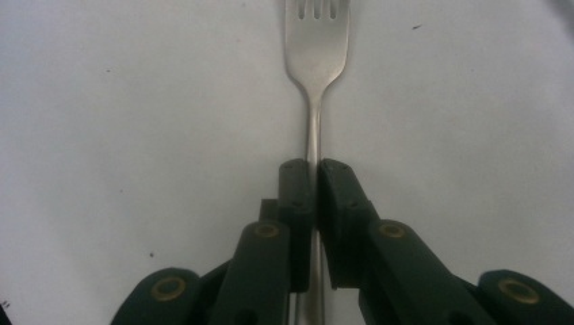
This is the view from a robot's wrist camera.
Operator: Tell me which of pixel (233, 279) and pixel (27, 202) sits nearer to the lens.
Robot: Pixel (233, 279) is closest.
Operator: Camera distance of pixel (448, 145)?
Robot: I'd say 11.1 cm.
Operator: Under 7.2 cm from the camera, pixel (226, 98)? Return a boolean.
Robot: false
